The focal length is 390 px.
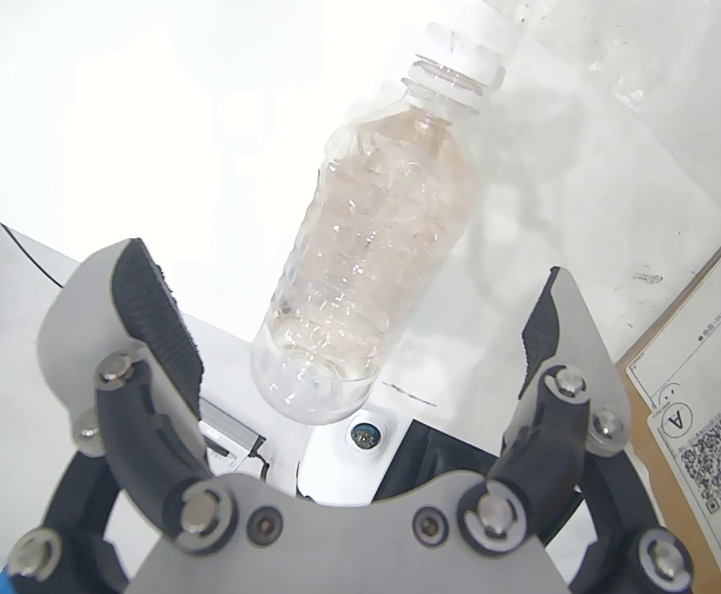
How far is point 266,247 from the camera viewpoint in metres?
0.226

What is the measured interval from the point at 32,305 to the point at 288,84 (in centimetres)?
151.7

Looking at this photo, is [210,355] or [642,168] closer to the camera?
[642,168]

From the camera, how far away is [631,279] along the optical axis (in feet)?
0.625

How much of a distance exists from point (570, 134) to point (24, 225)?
0.343m

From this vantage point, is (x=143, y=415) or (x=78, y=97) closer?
(x=143, y=415)

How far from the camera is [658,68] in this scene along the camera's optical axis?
0.143 m

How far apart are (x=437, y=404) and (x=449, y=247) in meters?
0.129

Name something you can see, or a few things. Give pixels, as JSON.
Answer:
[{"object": "clear plastic bottle", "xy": [375, 258]}]

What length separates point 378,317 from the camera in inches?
6.91

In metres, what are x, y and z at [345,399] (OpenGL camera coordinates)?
(-0.007, -0.049, -0.195)

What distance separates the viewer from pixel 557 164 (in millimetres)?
170

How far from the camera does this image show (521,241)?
19.2 cm

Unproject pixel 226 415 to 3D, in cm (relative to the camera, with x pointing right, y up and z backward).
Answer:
(-44.3, -38.9, -132.0)

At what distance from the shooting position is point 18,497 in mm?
1919

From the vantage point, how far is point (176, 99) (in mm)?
190

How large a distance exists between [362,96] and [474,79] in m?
0.064

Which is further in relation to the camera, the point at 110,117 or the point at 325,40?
the point at 110,117
